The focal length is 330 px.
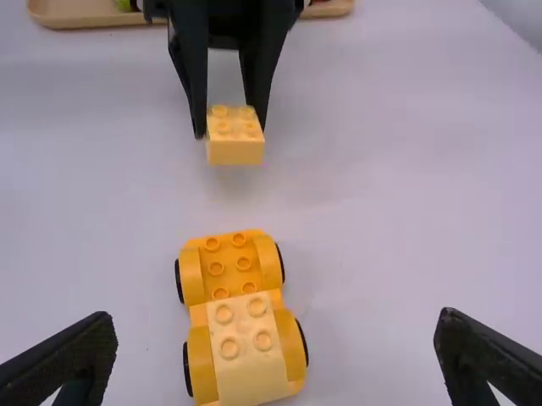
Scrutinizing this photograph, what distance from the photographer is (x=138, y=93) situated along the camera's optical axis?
305 mm

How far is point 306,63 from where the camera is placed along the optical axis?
0.35m

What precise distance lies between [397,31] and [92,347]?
1.490ft

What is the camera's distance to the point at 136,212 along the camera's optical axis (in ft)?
0.76

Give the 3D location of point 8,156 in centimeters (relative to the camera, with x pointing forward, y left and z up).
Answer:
(25.2, 20.2, 3.8)

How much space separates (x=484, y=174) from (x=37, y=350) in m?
0.32

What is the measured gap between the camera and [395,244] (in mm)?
233

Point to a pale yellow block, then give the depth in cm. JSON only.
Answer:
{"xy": [236, 154], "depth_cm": 19.1}

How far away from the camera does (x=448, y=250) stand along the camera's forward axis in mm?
233

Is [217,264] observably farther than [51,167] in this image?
No

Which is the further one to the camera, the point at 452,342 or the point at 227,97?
the point at 227,97

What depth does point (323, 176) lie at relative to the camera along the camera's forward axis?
0.866 feet

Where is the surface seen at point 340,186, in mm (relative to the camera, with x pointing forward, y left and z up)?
(259, -53, 16)

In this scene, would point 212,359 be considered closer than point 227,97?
Yes

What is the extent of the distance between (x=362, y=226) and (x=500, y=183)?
13.4 centimetres

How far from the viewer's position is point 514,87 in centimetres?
35.6

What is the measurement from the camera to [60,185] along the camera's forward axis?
0.24 metres

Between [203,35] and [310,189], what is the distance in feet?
0.42
